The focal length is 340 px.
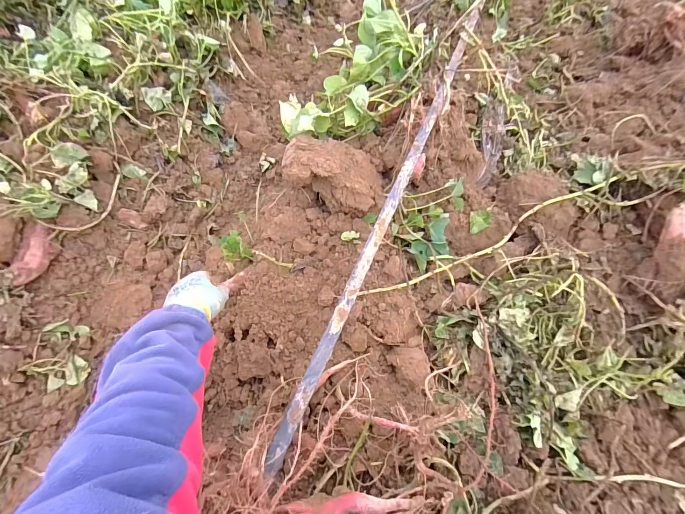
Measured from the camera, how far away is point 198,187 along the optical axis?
106.1 centimetres

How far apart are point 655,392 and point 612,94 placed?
35.96 inches

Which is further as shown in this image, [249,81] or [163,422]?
[249,81]

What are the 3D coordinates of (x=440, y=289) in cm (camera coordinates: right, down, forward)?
(19.7, 6.6, 68.1)

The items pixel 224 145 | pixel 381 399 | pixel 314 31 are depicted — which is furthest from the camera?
pixel 314 31

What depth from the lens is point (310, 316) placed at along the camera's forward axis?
0.624m

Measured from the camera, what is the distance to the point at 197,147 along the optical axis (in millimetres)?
1065

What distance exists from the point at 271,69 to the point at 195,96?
44.7 cm

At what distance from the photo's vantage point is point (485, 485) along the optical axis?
21.33 inches

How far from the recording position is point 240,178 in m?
1.106

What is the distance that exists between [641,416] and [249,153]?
1.210 m

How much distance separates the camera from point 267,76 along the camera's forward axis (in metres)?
1.378

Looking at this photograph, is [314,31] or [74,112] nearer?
[74,112]

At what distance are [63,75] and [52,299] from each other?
1.906 ft

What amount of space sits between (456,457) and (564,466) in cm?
17.9

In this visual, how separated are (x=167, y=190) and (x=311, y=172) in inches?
24.25

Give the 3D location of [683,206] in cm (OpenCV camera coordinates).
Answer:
(65.2, -9.7, 65.0)

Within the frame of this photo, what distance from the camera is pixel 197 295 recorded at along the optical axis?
481 millimetres

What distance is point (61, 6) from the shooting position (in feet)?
4.302

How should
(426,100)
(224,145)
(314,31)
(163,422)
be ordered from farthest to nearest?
(314,31), (224,145), (426,100), (163,422)

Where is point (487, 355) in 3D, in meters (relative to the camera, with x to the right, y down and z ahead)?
(0.259, 0.176, 0.606)

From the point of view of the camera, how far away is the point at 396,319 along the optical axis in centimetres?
62.9

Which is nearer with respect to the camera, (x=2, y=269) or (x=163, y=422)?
(x=163, y=422)
